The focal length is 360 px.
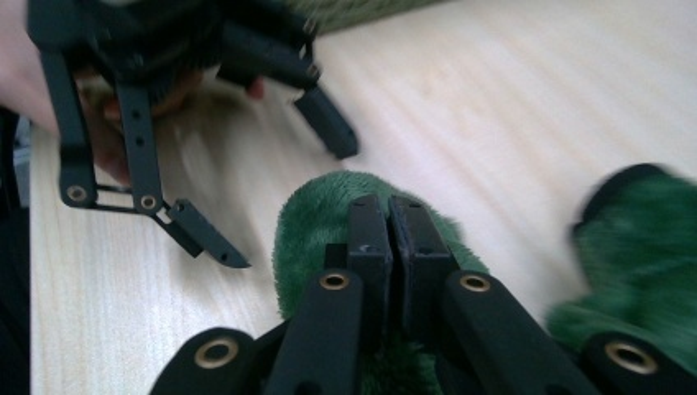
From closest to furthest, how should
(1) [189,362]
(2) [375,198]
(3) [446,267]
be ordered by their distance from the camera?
1. (1) [189,362]
2. (3) [446,267]
3. (2) [375,198]

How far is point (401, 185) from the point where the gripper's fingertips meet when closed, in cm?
8.6

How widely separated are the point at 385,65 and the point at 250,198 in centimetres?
13.3

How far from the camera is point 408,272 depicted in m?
0.074

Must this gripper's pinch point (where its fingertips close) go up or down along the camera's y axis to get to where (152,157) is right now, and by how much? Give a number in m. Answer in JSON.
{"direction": "up", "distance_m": 0.022}

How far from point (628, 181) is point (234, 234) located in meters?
0.176

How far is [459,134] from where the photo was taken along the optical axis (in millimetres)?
213

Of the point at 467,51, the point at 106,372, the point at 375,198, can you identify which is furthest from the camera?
the point at 467,51

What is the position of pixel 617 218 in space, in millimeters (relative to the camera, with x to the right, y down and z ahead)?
(105, 8, 139)

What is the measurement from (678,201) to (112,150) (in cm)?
21.7

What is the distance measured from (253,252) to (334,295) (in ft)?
0.396

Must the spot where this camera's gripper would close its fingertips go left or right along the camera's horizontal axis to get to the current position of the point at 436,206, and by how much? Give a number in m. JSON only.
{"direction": "right", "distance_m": 0.037}

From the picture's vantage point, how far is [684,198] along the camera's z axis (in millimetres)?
124

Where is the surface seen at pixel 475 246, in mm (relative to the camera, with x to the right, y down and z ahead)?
(63, 24, 174)

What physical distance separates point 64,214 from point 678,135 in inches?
13.81

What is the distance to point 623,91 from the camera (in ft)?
0.754

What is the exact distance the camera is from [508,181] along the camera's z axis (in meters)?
0.194

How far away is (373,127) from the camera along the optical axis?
21.8 centimetres

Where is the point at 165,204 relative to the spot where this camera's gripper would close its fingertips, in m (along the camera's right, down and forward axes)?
(-0.084, -0.003, 0.034)

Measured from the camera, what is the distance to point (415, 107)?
22.6cm

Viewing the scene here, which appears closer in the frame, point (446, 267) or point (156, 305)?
point (446, 267)

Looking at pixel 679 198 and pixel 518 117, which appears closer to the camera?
pixel 679 198

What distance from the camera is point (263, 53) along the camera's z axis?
0.163 m

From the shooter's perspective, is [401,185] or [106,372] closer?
[106,372]

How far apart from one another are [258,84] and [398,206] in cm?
13.1

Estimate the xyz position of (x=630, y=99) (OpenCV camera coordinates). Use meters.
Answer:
(0.180, -0.062, 0.226)

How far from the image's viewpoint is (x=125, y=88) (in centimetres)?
13.8
